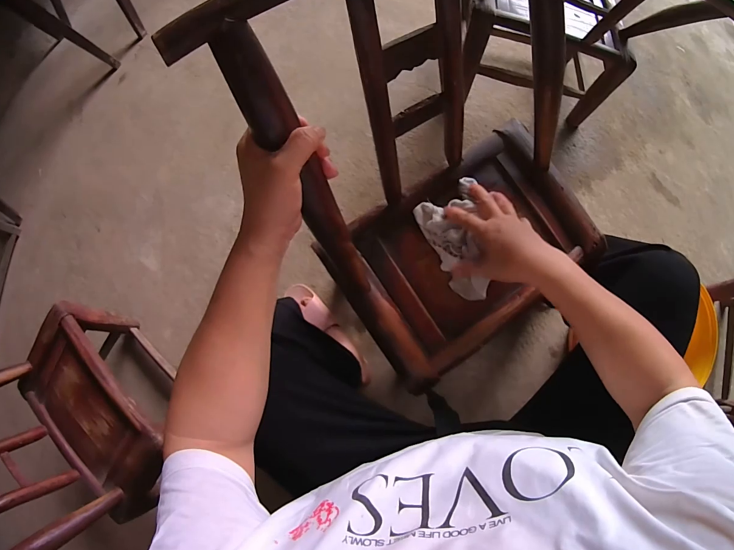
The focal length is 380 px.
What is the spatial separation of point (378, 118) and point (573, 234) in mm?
338

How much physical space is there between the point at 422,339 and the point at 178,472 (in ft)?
1.125

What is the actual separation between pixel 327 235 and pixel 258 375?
0.152m

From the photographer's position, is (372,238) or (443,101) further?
(372,238)

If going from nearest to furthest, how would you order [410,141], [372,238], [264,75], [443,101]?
1. [264,75]
2. [443,101]
3. [372,238]
4. [410,141]

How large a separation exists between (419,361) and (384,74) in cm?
34.2

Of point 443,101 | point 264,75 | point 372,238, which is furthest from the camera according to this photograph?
point 372,238

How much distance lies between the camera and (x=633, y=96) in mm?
871

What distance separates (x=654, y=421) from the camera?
227 mm

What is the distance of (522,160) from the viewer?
501mm

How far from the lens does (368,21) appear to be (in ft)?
0.850

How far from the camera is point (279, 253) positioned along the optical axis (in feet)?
1.037

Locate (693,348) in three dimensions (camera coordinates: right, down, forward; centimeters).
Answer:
(39.6, 9.5, 32.1)

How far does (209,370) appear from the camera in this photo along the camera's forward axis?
0.917 feet

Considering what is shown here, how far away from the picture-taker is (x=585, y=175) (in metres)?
0.821

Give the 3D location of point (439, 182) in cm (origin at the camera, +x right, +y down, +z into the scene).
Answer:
(10.3, -13.1, 51.3)

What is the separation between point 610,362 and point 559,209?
0.876ft

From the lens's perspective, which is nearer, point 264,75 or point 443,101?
point 264,75

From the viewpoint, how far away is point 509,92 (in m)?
0.834

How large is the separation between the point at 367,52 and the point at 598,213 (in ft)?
2.561

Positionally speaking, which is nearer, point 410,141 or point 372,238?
point 372,238

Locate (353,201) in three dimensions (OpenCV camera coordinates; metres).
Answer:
(-0.031, -0.168, 0.850)

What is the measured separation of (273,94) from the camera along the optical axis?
9.86 inches
